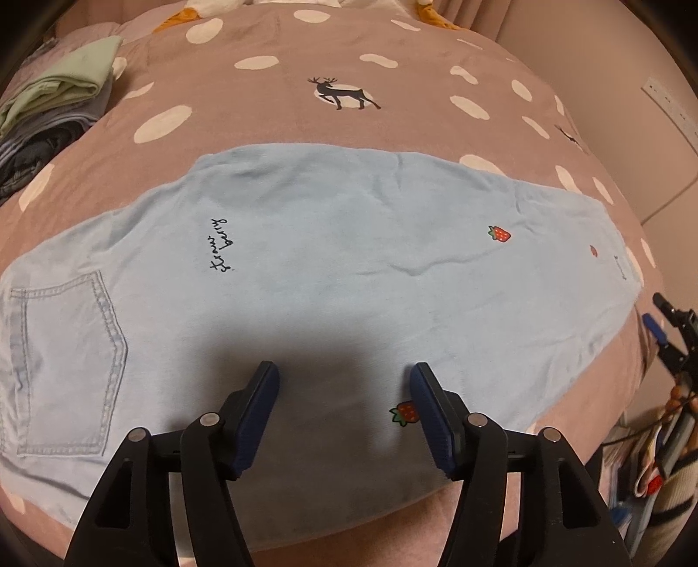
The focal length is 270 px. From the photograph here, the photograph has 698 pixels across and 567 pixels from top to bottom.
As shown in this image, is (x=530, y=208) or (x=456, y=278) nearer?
(x=456, y=278)

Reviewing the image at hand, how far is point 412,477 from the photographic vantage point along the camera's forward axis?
99mm

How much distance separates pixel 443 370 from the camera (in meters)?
0.121

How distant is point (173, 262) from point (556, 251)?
0.276 m

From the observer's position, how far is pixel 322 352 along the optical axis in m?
0.114

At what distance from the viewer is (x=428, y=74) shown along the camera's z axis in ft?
1.047

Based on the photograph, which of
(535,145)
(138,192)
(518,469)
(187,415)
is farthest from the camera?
(535,145)

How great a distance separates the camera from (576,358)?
0.141 m

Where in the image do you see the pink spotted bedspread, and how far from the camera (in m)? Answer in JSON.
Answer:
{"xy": [271, 109], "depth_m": 0.204}

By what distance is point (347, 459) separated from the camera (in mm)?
98

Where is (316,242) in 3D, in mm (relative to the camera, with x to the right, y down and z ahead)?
(-17, -28, 133)

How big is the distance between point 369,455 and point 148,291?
12.7cm

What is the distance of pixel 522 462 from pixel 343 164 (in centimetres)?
16.8

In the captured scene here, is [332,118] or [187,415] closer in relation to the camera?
[187,415]

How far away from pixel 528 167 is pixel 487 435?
32.0 cm

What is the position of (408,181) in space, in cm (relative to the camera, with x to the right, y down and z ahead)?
(3.8, -7.4, 15.8)

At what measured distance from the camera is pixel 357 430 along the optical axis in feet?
0.340

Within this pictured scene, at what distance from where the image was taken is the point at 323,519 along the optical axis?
0.280 feet
